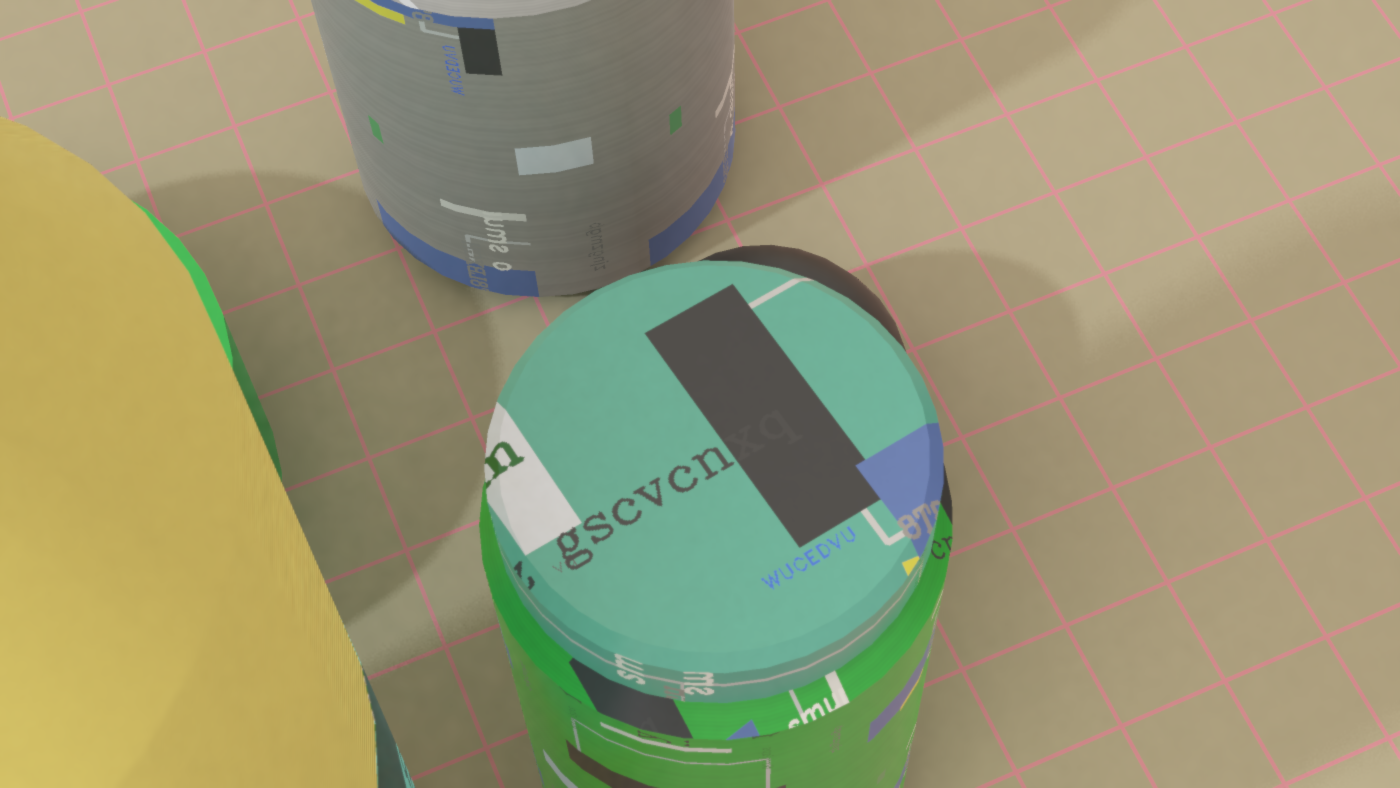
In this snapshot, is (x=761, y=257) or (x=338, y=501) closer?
(x=761, y=257)

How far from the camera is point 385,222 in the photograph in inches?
18.04

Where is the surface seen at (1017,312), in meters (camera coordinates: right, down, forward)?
(0.066, -0.017, 0.456)

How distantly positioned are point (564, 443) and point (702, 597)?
29mm

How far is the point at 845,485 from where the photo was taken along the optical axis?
288mm

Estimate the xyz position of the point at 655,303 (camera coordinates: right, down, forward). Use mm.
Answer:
(-6, -12, 301)

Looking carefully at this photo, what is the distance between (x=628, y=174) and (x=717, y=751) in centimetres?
15.6

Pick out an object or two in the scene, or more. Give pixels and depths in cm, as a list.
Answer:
- jar [717, 535]: 28.5 cm

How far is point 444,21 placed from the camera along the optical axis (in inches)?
14.69

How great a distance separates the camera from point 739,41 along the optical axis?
49.0cm

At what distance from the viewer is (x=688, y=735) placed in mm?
292

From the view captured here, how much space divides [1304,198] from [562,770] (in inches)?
8.77

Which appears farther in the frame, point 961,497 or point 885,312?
point 961,497

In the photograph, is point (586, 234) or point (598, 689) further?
point (586, 234)

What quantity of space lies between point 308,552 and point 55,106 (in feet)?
0.96

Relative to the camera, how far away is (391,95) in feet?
1.32

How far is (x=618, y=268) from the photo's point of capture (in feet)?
1.48

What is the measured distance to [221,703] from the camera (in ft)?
0.60
